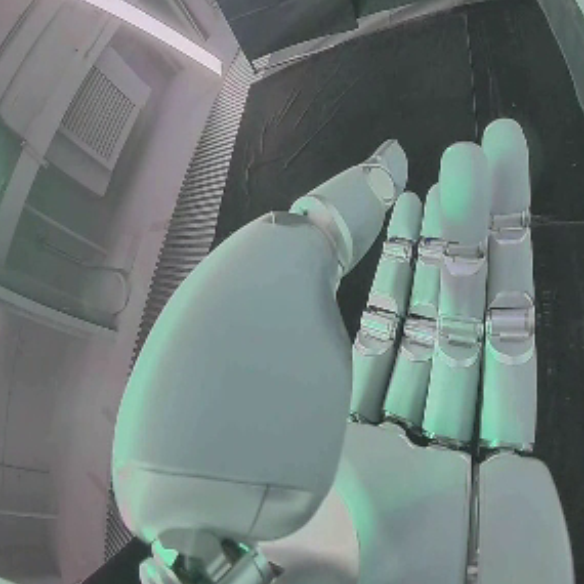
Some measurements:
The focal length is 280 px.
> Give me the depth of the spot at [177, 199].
about 1.74 meters
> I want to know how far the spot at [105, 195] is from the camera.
about 1.85 meters
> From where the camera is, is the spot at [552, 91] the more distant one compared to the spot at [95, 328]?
nope
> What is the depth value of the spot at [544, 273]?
about 0.55 meters
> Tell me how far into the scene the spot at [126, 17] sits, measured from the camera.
about 1.10 meters
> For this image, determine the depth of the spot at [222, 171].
about 1.47 meters
